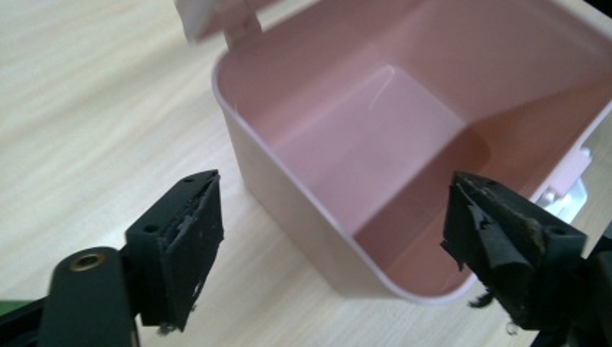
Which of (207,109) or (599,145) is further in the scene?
(599,145)

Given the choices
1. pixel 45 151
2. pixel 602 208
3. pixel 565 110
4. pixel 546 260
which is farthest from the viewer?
pixel 602 208

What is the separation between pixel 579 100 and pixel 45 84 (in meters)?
0.443

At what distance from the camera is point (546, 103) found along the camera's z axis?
9.51 inches

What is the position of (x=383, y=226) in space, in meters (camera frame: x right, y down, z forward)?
(0.067, 0.045, 0.264)

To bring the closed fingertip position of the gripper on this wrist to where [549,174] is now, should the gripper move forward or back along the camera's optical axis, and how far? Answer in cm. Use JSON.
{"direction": "forward", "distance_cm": 3.6}

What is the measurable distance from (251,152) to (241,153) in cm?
2.8

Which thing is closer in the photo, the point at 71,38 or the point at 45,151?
the point at 45,151

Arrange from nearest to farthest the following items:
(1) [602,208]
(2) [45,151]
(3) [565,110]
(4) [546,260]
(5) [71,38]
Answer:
(4) [546,260] → (3) [565,110] → (2) [45,151] → (1) [602,208] → (5) [71,38]

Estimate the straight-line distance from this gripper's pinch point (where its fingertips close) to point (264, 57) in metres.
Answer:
0.118

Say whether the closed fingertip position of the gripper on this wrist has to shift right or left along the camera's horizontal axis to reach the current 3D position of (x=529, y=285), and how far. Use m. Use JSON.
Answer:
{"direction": "right", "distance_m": 0.036}

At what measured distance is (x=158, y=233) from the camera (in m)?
0.065

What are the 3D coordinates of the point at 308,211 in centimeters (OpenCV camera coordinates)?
(0.2, 1.9, 15.1)

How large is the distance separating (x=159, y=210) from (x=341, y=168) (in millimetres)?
218

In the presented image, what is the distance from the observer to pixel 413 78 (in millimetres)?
329

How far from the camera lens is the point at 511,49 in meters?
0.242

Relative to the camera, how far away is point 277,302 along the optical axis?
234 millimetres

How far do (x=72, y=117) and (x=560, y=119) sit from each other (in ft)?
1.321

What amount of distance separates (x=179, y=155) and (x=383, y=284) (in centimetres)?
21.2

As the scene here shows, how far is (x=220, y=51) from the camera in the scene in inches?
12.72

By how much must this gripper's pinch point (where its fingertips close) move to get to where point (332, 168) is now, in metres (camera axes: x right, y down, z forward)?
(0.015, -0.011, 0.167)

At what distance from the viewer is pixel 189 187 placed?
0.279 ft

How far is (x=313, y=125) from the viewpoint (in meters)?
0.296

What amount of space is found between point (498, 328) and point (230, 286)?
0.209m

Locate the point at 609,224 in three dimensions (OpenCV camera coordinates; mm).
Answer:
(284, 48, 288)

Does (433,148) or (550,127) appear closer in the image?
(550,127)

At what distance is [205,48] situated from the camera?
322mm
